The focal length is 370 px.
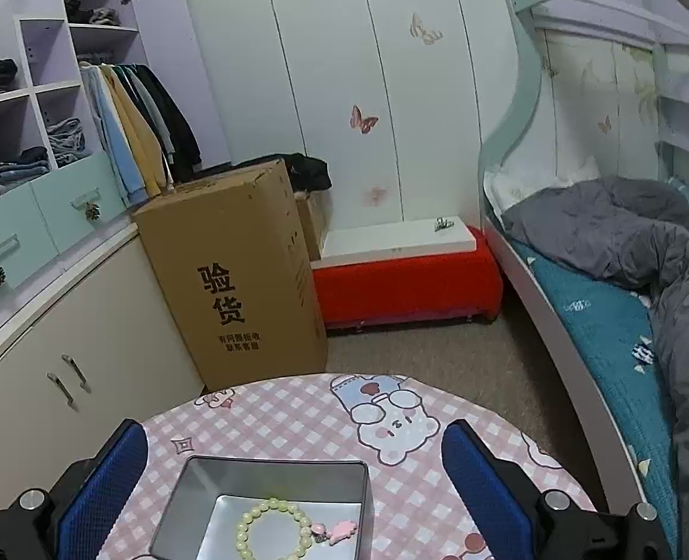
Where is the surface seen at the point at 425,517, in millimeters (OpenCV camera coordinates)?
(70, 183, 242)

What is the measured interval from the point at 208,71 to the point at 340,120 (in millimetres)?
641

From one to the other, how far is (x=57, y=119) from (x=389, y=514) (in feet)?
4.644

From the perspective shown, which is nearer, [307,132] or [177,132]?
[177,132]

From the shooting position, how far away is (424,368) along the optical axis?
1379mm

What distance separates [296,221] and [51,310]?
2.768 feet

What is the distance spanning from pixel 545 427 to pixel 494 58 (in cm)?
146.1

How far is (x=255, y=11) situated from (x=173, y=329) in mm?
1385

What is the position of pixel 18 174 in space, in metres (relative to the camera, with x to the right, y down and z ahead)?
(-0.845, -0.322, 0.669)

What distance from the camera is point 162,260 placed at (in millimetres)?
1062

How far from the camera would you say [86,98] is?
0.921m

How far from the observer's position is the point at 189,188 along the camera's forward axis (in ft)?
3.658

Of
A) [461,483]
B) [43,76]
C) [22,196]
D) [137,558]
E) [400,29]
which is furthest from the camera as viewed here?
[400,29]

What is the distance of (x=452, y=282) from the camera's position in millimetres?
1444

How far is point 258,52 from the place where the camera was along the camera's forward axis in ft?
4.473

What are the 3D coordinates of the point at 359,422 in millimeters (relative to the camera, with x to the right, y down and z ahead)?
(17, 138, 340)

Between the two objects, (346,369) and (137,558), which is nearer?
(137,558)

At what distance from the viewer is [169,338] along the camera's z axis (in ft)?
3.794

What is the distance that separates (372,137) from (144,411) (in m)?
1.395

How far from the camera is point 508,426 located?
0.998ft

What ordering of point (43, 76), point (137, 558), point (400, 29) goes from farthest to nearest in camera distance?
point (400, 29) > point (43, 76) > point (137, 558)

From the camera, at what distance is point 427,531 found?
9.09 inches

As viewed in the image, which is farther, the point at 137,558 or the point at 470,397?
the point at 470,397
